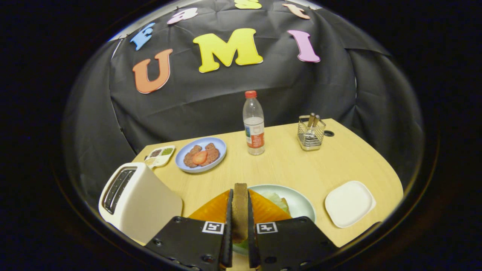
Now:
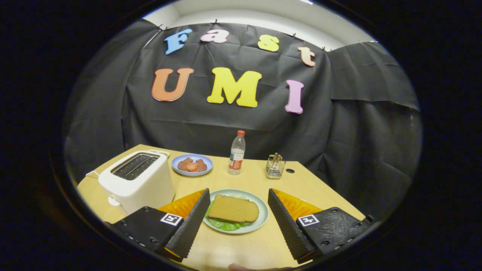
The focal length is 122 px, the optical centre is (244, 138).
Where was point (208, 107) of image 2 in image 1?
[204, 78]
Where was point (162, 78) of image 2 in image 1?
[142, 71]
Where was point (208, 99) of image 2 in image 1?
[201, 70]
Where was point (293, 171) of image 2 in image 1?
[333, 134]
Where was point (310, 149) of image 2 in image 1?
[340, 102]
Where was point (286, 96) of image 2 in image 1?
[295, 46]
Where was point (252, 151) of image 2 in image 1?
[274, 115]
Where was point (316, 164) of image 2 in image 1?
[350, 119]
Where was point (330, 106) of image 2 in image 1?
[346, 55]
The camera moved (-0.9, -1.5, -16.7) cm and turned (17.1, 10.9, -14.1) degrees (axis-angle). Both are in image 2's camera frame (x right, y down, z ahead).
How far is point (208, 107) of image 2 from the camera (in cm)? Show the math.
Same point in image 1: (204, 78)
Lens distortion: too large to triangulate
Depth by eye ≈ 76.3 cm
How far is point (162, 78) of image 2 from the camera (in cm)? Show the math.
Same point in image 1: (142, 71)
Lens distortion: too large to triangulate
Depth by eye ≈ 61.4 cm
